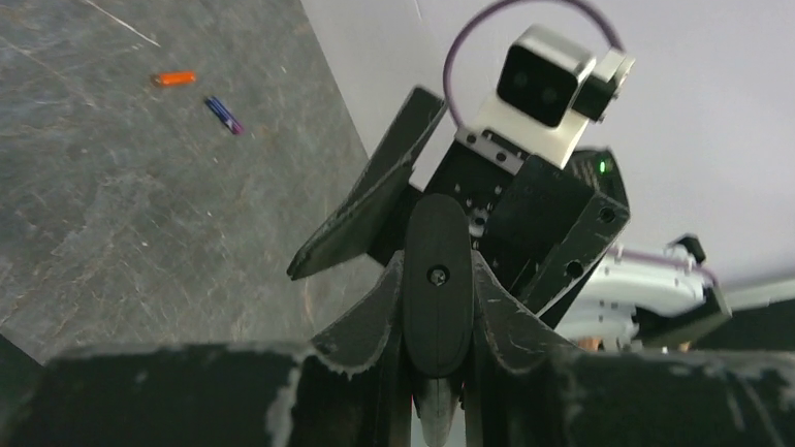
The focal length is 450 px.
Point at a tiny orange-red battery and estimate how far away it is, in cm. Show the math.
Pixel: (165, 80)
Edge pixels: (153, 80), (195, 77)
Size in the image = sqrt((195 - 153)^2 + (80 - 77)^2) = 42 px
Physical size: about 3.8 cm
Distance = focal length * physical size / size in the image = 450 * 3.8 / 42 = 40.7 cm
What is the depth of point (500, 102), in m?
0.261
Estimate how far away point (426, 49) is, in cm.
73.3
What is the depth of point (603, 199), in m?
0.223
